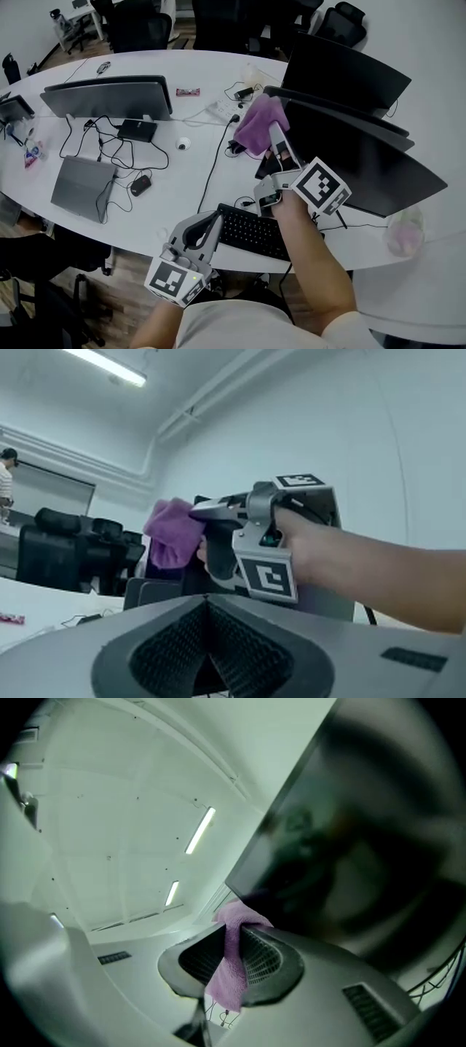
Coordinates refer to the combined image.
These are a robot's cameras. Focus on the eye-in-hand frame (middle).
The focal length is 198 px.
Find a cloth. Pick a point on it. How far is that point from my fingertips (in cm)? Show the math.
Where the fingertips would meet: at (220, 589), depth ~ 11.0 cm
Cloth: at (173, 534), depth ~ 27.0 cm
Ahead = object depth - fingertip depth = 27.0 - 11.0 = 16.0 cm
Right of the fingertips ~ -5.4 cm
Down from the fingertips ~ -0.3 cm
Total distance = sqrt(ahead**2 + right**2 + down**2) = sqrt(16.0**2 + (-5.4)**2 + (-0.3)**2) = 16.9 cm
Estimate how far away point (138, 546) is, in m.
2.55
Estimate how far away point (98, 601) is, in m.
0.71
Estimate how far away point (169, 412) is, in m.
3.41
